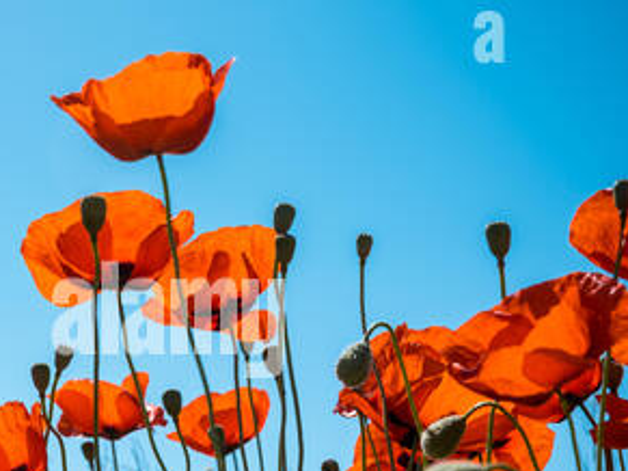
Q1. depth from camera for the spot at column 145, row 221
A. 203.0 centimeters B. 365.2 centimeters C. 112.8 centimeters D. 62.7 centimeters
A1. D

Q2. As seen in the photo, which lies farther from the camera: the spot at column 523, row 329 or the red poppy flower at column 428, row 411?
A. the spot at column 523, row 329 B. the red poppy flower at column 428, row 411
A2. B

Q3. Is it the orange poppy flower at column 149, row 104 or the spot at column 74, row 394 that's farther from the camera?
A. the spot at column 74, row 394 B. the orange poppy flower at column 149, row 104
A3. A

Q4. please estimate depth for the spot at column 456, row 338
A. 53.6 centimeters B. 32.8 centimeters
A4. A

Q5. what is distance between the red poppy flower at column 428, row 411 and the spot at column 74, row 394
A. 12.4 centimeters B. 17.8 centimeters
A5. B

